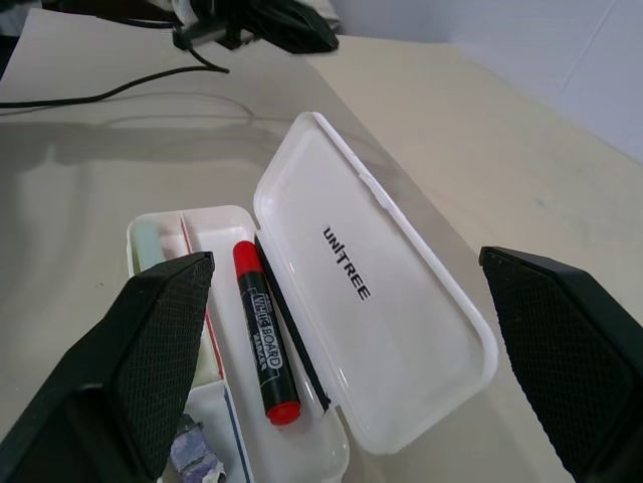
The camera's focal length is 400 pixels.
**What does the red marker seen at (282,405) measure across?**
roughly 0.7 inches

